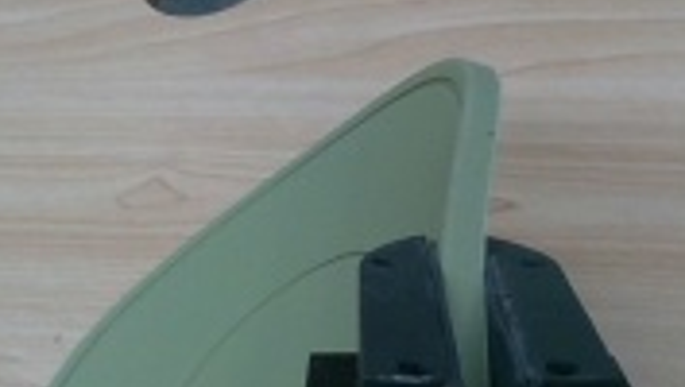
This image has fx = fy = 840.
Input: how far behind pixel (566,338), depth-wise, is pixel (528,1)?
[A] 37 centimeters
[B] 18 centimeters
[C] 77 centimeters
[D] 9 centimeters
Output: B
Input: How far back from the lens is pixel (141,307)?
[A] 6 centimeters
[B] 21 centimeters
[C] 11 centimeters
[D] 39 centimeters
Output: B
Input: What is the distance between the camera and pixel (106,365)?
[A] 21 centimeters
[B] 8 centimeters
[C] 13 centimeters
[D] 33 centimeters
Output: A
Input: Does pixel (361,87) appear closer to the camera than pixel (501,276) in this picture?
[A] No
[B] Yes
Output: A
Input: How long would a straight line from pixel (582,125) to pixel (141,307) be?
[A] 18 centimeters
[B] 13 centimeters
[C] 9 centimeters
[D] 26 centimeters
Output: B
Input: Is distance camera to pixel (582,125) smaller than 40 centimeters?
[A] No
[B] Yes
Output: B
Input: What is the distance between pixel (566,338) and pixel (106,365), measured point to point?
[A] 29 centimeters
[B] 15 centimeters
Output: B
